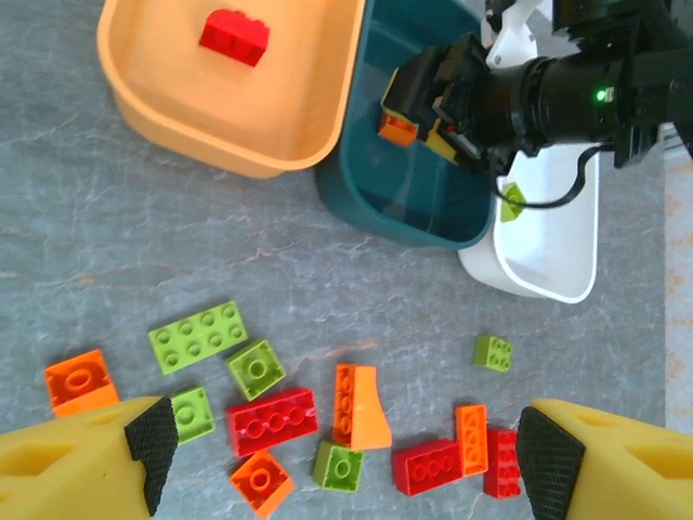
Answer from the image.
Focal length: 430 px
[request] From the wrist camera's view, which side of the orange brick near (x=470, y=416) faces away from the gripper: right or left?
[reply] right
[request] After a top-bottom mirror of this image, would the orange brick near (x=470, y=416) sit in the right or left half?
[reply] right
